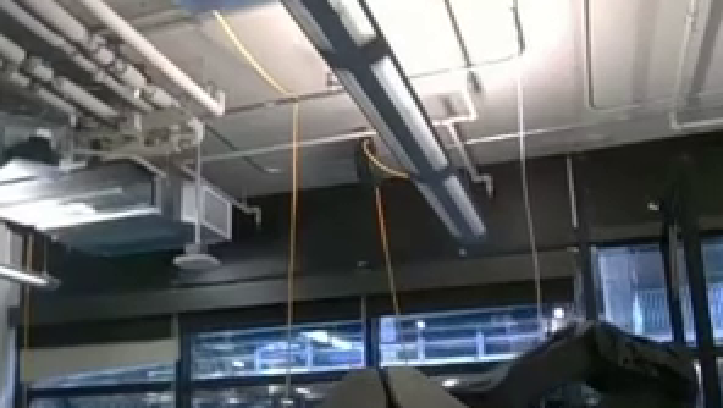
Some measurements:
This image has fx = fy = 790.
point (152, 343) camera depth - 5.302 m.
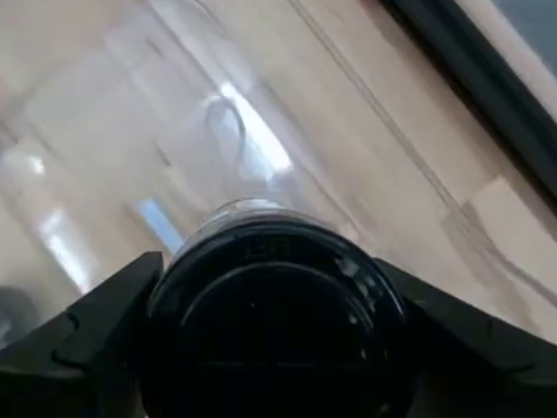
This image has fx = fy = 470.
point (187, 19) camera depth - 0.244 m.
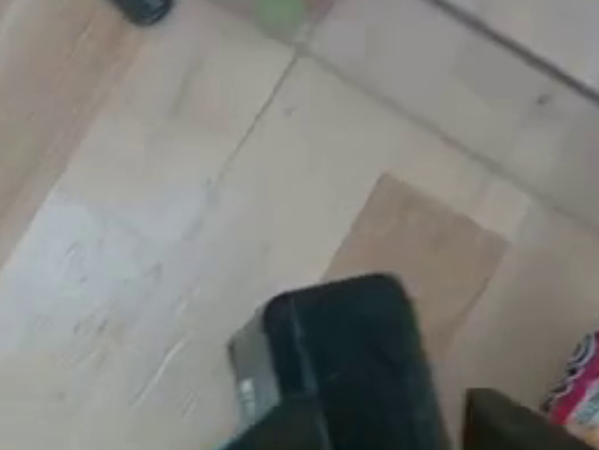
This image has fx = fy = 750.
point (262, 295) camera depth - 0.233 m.
